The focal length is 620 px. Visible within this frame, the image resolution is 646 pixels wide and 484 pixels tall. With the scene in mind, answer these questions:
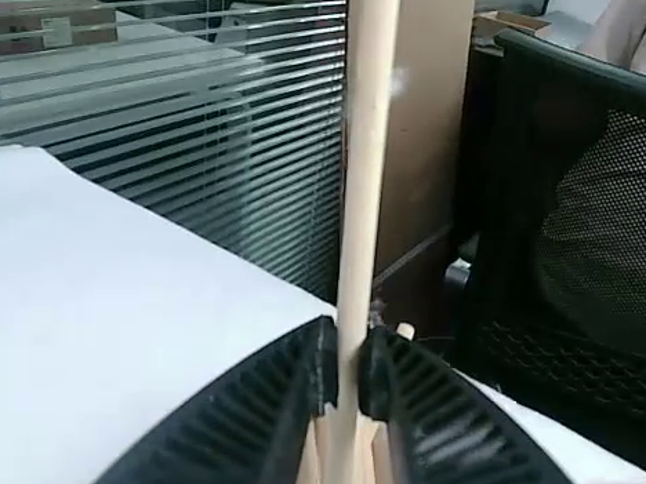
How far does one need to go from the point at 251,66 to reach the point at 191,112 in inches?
5.37

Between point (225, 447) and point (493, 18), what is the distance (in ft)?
5.409

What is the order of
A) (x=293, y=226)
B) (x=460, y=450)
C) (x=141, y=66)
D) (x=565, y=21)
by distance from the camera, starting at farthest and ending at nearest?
(x=565, y=21), (x=293, y=226), (x=141, y=66), (x=460, y=450)

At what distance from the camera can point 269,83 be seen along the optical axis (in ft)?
3.426

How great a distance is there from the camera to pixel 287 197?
1184 mm

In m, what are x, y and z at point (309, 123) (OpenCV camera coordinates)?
(-0.024, -0.221, 1.159)

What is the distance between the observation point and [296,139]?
3.762 feet

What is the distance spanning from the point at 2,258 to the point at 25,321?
84mm

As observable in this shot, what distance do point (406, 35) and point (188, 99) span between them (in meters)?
0.450

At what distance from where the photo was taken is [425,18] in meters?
1.181

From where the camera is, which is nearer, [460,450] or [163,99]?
[460,450]

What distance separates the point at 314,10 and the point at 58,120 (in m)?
0.486

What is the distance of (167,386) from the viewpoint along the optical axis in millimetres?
407

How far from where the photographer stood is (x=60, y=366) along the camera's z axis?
1.365ft

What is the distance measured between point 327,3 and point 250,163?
310mm

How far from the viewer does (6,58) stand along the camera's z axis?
2.307 ft

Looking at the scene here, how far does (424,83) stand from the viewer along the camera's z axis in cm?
125.7

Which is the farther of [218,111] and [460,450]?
[218,111]

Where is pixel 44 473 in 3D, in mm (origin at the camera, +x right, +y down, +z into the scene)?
(-148, 124, 349)

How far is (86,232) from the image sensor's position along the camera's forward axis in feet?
1.794

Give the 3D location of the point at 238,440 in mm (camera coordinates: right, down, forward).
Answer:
(-13, 31, 100)

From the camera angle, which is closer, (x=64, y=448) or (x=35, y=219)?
(x=64, y=448)

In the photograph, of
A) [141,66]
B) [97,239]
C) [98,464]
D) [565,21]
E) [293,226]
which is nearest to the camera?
[98,464]
